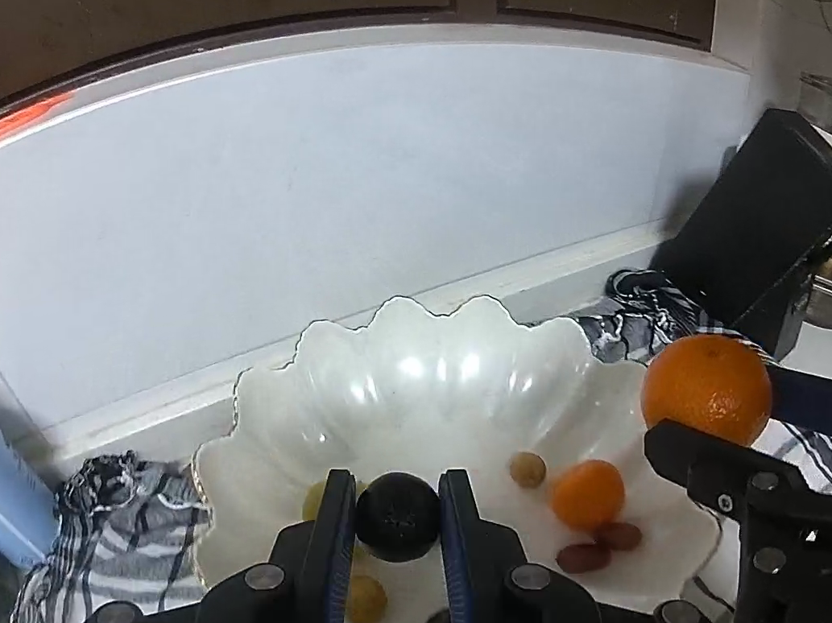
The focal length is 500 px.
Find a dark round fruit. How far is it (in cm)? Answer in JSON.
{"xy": [399, 510], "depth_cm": 11.6}
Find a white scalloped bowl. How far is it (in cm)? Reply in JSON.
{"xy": [412, 390], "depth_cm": 34.5}
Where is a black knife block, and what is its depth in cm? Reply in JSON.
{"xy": [744, 253], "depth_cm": 35.9}
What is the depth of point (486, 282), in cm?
39.5
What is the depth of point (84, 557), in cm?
25.4
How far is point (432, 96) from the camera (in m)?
0.278
